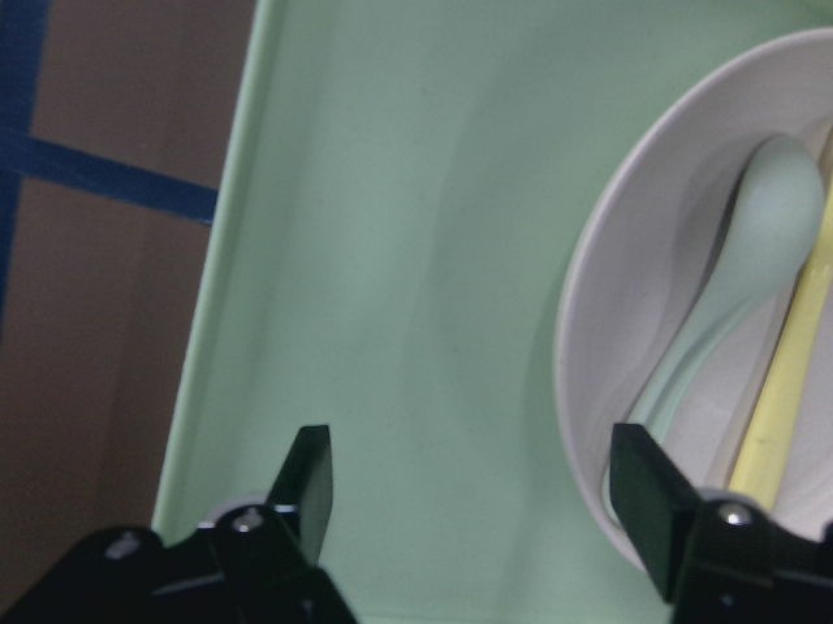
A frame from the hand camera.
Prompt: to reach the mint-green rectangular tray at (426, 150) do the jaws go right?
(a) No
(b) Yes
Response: a

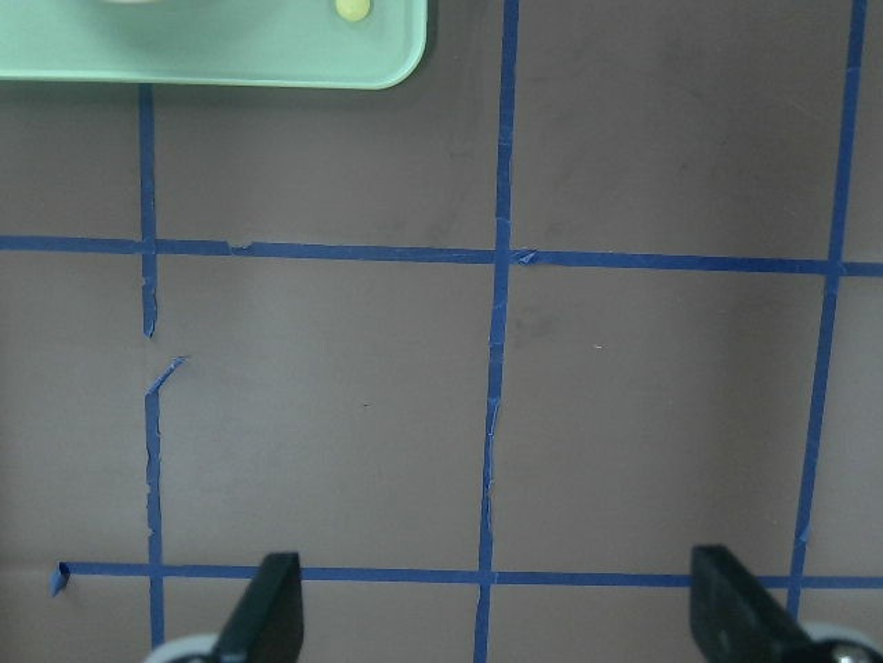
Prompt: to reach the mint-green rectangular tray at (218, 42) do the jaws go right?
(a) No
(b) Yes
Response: a

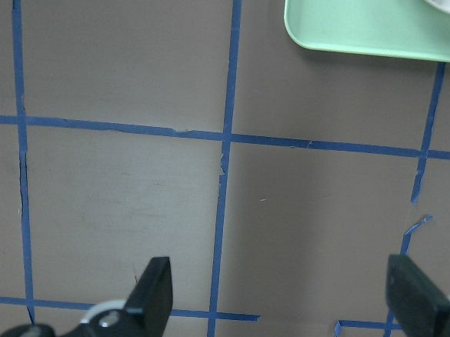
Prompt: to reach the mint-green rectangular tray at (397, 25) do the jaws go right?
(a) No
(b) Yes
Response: b

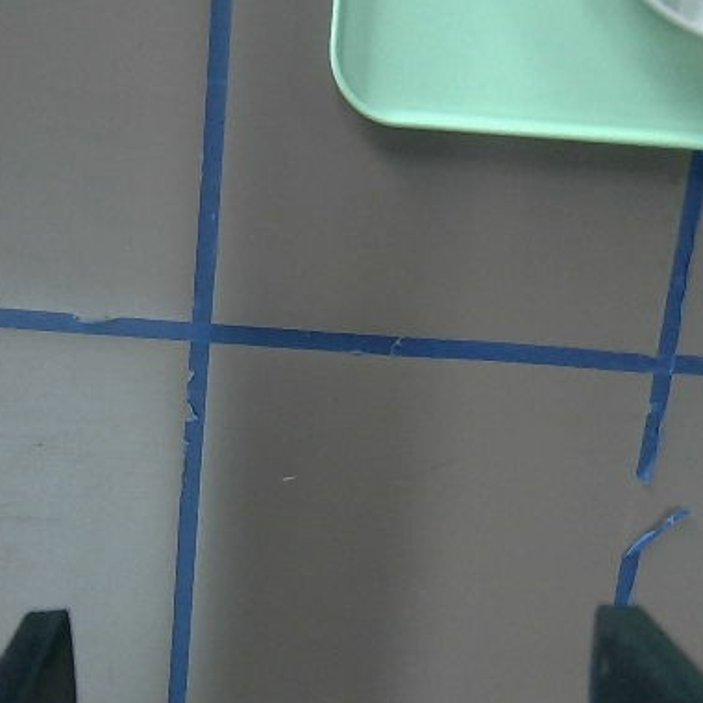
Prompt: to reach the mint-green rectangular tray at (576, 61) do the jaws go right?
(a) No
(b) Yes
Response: b

